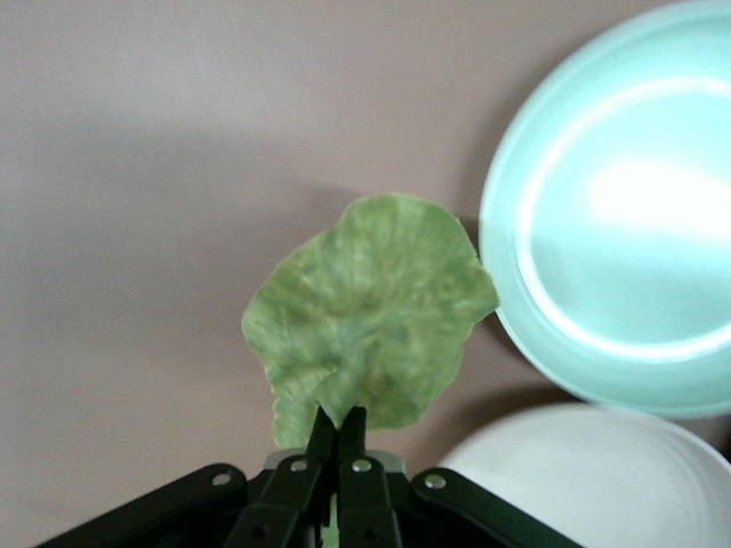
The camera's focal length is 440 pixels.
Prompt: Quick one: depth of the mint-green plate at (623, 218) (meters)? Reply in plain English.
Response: I'd say 0.227 metres.

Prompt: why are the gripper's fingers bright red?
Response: they're black, not red

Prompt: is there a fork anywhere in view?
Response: no, there's no fork in view.

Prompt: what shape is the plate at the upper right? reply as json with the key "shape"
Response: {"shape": "round"}

